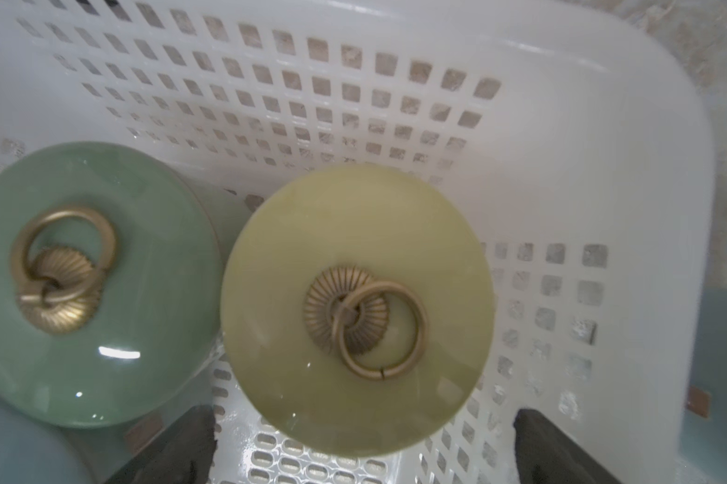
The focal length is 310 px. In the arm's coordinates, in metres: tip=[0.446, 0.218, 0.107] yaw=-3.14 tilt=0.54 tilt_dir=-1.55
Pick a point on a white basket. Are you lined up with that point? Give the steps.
White basket: at (259, 65)
Spot straight below the gripper: (365, 418)
Error right in the picture ≈ -0.037 m
Error up in the picture ≈ 0.107 m
Picture right, in the arm's axes = (cos(yaw), sin(yaw)) = (cos(-3.14), sin(-3.14)) = (-1.000, -0.002)
Picture up, in the arm's axes = (-sin(yaw), cos(yaw)) = (0.002, -1.000)
Move = error right · picture right + error up · picture up = -0.037 · (-1.000, -0.002) + 0.107 · (0.002, -1.000) = (0.037, -0.107) m
Goal = tip + move = (0.446, 0.218) + (0.037, -0.107) = (0.483, 0.111) m
Distance to move = √(0.037² + (-0.107)²) = 0.113 m
Lined up (within 0.02 m)? 0.113 ≥ 0.02, so no
